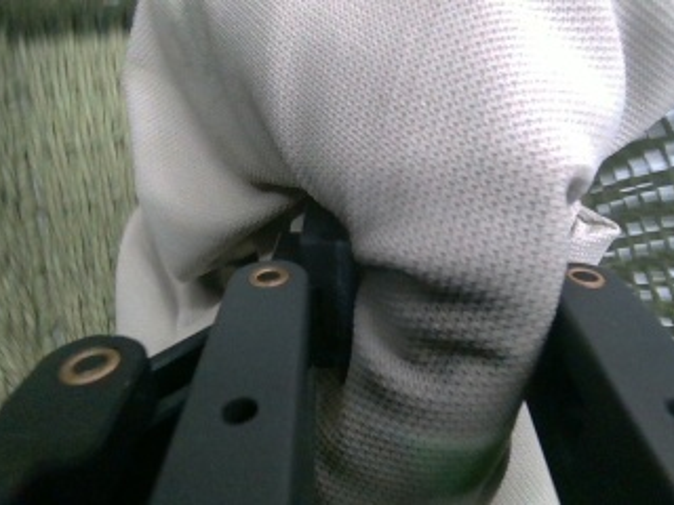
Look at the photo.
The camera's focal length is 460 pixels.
Q: The spot at 47,318 further away than the spot at 449,411? Yes or no?
A: Yes.
Q: Do you think the spot at 72,59 or the spot at 514,247 is closer to the camera? Reply in plain English.
A: Should be the spot at 514,247.
Q: Which is the far one, the spot at 658,413 or the spot at 28,295? Reply in plain English.
A: That would be the spot at 28,295.
Q: What is the Euclidean distance between the spot at 658,413 and the spot at 449,411? A rough figure will do. Reply in plain English.
A: Just about 1 in.
Q: is the camera less than 1.1 in away from the spot at 527,24
Yes or no?
A: No.
Q: what's the real distance the spot at 527,24 to the spot at 47,318
A rough figure will do. Reply in plain English.
A: Roughly 8 in in a straight line.
